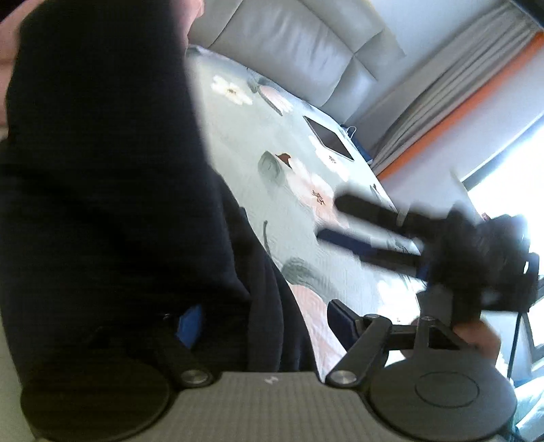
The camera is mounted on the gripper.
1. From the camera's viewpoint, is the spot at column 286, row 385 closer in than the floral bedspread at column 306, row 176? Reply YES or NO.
YES
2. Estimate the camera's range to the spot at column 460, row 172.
approx. 129 cm
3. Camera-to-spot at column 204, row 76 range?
approx. 54 cm
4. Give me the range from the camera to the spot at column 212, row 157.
approx. 38 cm
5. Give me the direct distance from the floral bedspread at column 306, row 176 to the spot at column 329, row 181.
approx. 11 cm
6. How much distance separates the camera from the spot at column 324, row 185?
approx. 60 cm
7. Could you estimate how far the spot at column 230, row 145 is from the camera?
approx. 43 cm
